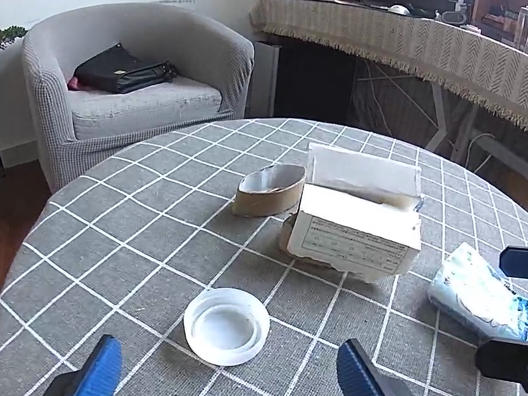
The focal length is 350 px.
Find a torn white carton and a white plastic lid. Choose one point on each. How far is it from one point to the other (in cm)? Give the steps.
Torn white carton: at (356, 221), depth ~ 18.0 cm
White plastic lid: at (228, 325), depth ~ 16.4 cm
Gap across the image ~ 8.7 cm
Depth gap = 18.0 - 16.4 = 1.6 cm
Total distance = sqrt(gap across the image**2 + depth gap**2) = sqrt(8.7**2 + 1.6**2) = 8.8 cm
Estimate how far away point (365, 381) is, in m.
0.09
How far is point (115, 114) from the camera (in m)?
0.89
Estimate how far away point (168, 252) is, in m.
0.21
